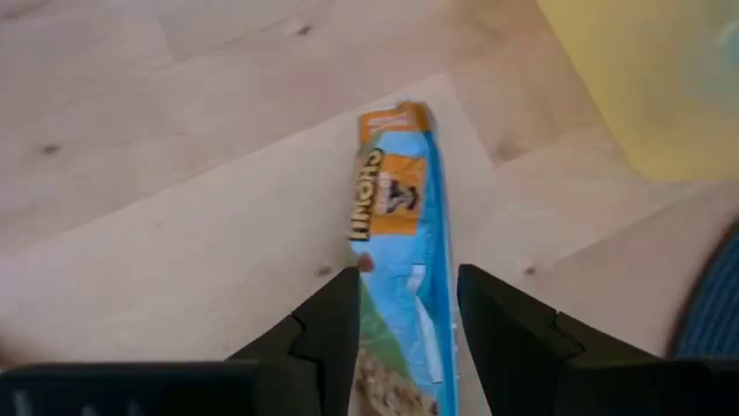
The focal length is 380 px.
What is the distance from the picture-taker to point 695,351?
0.154m

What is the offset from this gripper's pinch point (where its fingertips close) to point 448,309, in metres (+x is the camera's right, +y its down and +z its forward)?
(0.014, 0.012, 0.010)

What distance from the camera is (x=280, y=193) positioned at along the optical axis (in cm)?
14.6

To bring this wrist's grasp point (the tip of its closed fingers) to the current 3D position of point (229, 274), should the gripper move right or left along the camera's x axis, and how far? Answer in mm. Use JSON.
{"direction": "left", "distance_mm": 64}

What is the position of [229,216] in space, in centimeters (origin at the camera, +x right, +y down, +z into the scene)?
(-5.5, 0.2, 14.3)

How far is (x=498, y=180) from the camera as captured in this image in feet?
0.510

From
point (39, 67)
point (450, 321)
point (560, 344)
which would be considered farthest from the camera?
point (39, 67)

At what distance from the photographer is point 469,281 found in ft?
0.310

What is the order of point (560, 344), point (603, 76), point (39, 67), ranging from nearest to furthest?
point (560, 344) → point (39, 67) → point (603, 76)

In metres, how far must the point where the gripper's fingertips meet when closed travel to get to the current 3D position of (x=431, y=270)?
0.014

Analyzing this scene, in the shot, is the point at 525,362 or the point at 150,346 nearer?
the point at 525,362

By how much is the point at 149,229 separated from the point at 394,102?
107 millimetres

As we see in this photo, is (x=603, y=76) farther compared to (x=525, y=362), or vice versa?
(x=603, y=76)

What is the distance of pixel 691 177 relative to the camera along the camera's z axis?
16.5cm

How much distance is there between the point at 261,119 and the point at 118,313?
8.9 cm

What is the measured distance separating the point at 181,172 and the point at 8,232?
6.3 centimetres

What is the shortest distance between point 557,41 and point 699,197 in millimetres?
94

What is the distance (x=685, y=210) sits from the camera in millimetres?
163

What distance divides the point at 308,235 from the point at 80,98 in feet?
0.333

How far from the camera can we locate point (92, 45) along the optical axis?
14.4cm

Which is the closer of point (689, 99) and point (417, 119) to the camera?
point (417, 119)

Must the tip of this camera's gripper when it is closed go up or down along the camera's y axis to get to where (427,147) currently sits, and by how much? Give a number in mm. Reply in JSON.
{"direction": "up", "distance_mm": 40}

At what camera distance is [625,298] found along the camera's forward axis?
156 mm

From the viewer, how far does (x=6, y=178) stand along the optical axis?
0.445 feet

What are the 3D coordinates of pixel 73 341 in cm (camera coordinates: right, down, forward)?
(-10.8, 4.7, 13.3)

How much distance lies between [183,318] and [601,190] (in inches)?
6.97

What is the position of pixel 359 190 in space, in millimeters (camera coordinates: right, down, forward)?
(-4, -7, 124)
